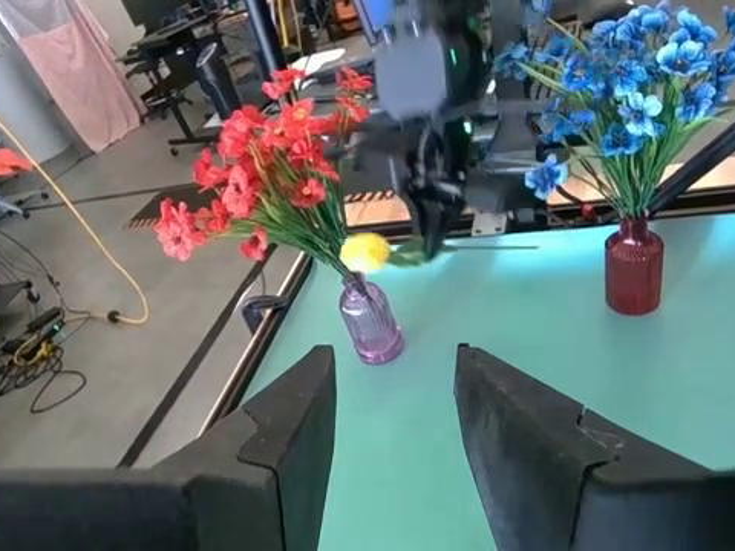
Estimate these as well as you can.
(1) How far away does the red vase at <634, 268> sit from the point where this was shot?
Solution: roughly 550 mm
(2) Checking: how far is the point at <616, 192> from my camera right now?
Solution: roughly 517 mm
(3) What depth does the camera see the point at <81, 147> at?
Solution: roughly 5393 mm
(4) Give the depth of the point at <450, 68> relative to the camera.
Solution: roughly 361 mm
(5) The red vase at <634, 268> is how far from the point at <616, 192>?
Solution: roughly 92 mm
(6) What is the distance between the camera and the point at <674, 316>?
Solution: roughly 571 mm
